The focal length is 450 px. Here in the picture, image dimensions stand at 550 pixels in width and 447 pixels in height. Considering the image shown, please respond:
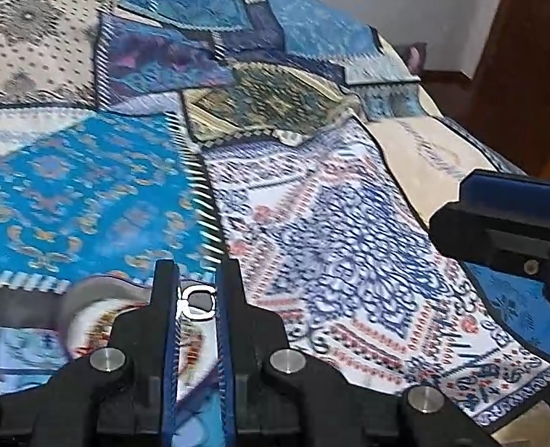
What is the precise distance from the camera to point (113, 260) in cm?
30.5

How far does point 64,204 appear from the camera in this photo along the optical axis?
32.0 centimetres

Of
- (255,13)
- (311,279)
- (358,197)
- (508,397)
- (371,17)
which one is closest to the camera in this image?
(508,397)

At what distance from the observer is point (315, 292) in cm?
27.3

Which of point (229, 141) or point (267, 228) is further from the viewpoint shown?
point (229, 141)

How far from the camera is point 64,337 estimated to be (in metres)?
0.221

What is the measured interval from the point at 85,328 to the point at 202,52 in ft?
1.850

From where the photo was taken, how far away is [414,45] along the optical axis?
1689 millimetres

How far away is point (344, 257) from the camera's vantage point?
0.292 meters

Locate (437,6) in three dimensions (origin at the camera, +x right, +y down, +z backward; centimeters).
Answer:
(82.5, -99.9, -186.7)

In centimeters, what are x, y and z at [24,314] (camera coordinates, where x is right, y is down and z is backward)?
(-15.4, 6.2, -24.5)

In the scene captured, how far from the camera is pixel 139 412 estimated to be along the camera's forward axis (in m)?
0.073

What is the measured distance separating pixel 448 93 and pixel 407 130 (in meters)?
1.926

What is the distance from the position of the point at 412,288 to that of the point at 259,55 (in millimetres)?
530

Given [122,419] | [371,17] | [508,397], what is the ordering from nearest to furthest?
[122,419] < [508,397] < [371,17]

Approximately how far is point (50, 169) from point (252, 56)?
452 millimetres

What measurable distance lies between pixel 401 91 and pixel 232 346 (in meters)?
0.679

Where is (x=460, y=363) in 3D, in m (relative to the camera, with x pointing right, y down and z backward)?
(0.115, 0.088, -0.248)

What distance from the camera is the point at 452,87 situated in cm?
222.5

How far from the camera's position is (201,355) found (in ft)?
0.801

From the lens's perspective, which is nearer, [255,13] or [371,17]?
[255,13]

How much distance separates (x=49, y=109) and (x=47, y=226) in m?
0.275

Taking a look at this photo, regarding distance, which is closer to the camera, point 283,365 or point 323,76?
point 283,365
